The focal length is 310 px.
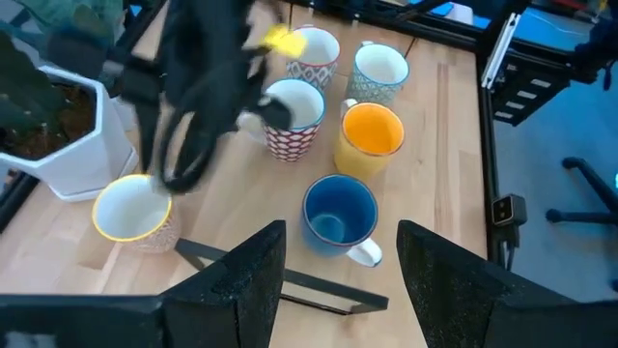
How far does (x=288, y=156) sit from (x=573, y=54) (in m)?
0.795

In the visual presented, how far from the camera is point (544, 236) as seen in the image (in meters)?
1.570

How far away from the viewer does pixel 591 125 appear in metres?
2.014

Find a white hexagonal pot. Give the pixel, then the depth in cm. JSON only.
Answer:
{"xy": [68, 136], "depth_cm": 37.4}

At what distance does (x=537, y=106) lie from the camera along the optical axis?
0.852m

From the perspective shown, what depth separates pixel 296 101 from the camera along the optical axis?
0.435 meters

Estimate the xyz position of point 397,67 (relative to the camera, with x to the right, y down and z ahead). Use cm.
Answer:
(13.4, -17.2, 48.6)

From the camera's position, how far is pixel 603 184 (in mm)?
1664

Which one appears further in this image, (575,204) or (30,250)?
(575,204)

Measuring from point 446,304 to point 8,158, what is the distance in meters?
0.458

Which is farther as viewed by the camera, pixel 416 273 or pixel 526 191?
pixel 526 191

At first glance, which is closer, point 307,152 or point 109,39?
point 109,39

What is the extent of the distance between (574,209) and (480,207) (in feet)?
5.171

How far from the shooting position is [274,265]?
0.283 ft

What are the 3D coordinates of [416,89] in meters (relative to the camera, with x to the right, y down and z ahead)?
(0.228, -0.191, 0.677)

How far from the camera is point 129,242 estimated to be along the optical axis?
354 millimetres

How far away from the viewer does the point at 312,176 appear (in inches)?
19.53

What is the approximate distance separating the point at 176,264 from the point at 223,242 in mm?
83
